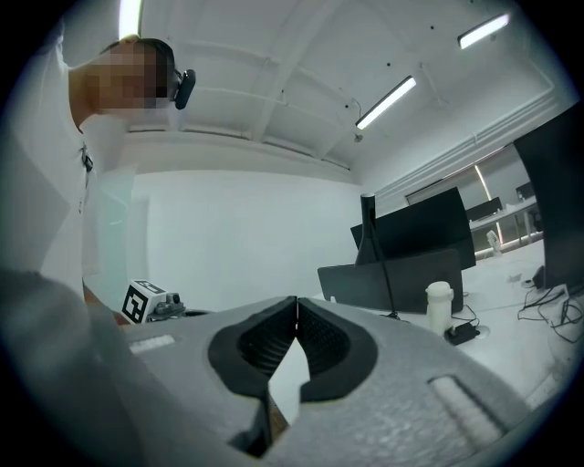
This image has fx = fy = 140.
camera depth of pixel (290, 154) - 269 cm
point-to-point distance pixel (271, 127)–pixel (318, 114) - 100 cm
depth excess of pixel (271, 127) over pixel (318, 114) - 54 cm
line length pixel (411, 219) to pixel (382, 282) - 34 cm
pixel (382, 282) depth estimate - 56 cm
